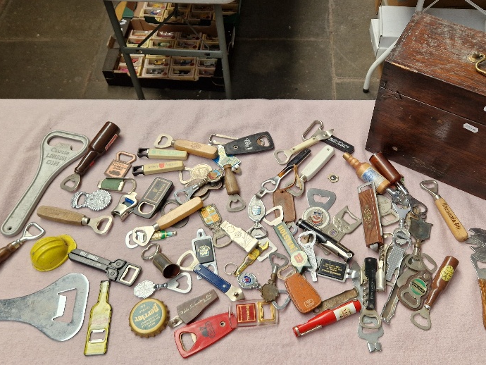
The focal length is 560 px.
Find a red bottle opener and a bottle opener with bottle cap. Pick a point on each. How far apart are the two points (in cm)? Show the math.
Red bottle opener: pixel (205, 332), depth ≈ 93.5 cm
Bottle opener with bottle cap: pixel (44, 177), depth ≈ 110.8 cm
Difference across the image ≈ 42.4 cm
Depth difference = 110.8 − 93.5 = 17.3 cm
Total distance = √(difference across the image² + depth difference²) = √(42.4² + 17.3²) = 45.8 cm
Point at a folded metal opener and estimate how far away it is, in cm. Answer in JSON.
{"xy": [108, 266], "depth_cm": 99.2}
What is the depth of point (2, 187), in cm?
110.6
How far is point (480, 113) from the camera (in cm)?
94.2
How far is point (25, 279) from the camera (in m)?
0.996
